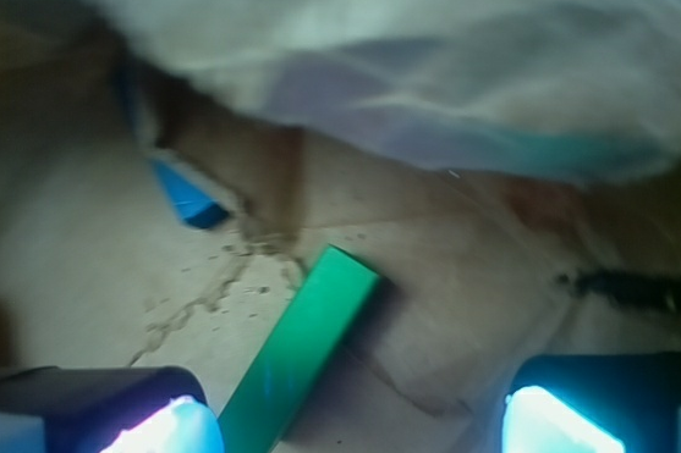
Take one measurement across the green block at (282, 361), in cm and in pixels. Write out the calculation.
Physical size ≈ 1.5 cm
Edges: (261, 348), (314, 381)
Size in pixels = √((314 - 261)² + (381 - 348)²) = 62 px
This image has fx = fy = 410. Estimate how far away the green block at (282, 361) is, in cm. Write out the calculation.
Depth = focal length × physical size / size in pixels = 410 × 1.5 / 62 = 9.9 cm
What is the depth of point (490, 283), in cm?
12.0
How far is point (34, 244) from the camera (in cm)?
14.2
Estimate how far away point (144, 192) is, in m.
0.141
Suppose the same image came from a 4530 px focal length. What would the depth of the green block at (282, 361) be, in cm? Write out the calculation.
Depth = focal length × physical size / size in pixels = 4530 × 1.5 / 62 = 109.6 cm
